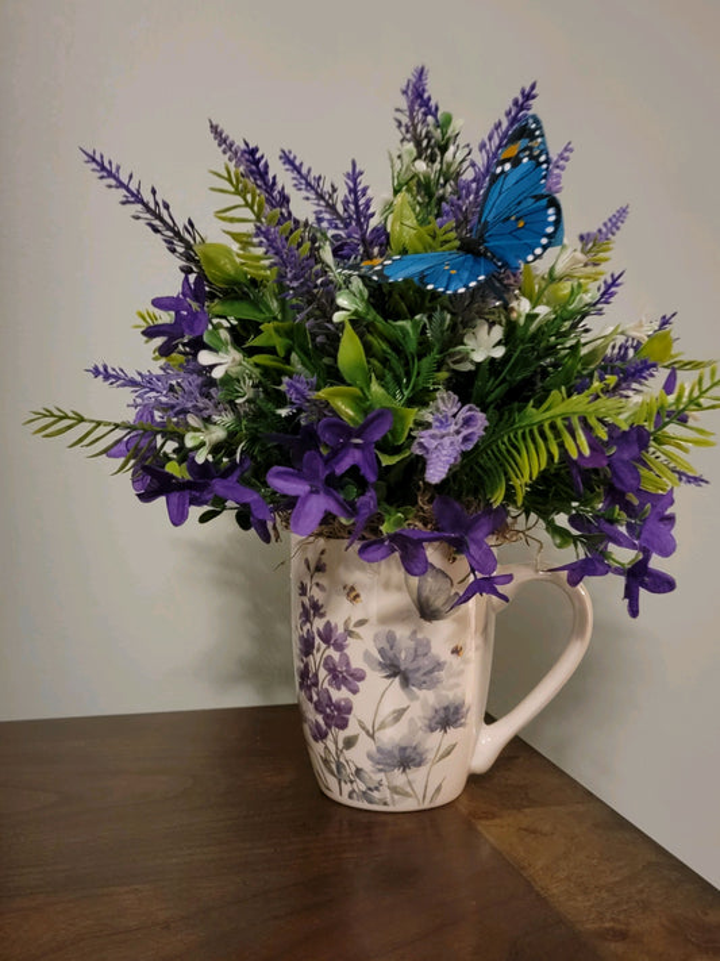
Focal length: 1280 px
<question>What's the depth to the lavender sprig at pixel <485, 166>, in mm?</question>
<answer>532 mm</answer>
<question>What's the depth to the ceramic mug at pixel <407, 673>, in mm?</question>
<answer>550 mm</answer>
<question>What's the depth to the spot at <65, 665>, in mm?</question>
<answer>746 mm</answer>
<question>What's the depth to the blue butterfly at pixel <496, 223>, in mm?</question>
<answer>497 mm</answer>
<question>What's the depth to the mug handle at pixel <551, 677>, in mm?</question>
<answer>595 mm</answer>
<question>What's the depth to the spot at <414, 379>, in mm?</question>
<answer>503 mm</answer>
